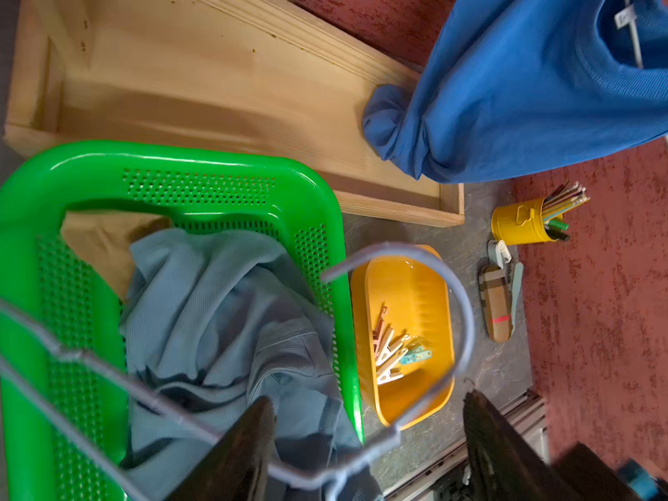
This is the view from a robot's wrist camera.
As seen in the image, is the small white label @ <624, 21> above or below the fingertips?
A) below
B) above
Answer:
B)
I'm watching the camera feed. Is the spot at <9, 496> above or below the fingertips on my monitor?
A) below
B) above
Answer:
A)
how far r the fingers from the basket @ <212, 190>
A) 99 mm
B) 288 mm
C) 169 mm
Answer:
B)
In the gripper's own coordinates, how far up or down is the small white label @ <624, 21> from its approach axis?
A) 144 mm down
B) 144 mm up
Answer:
B)
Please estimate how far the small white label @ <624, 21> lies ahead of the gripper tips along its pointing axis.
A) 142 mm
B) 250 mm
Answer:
B)
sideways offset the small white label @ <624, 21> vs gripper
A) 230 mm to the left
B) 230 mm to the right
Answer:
B)
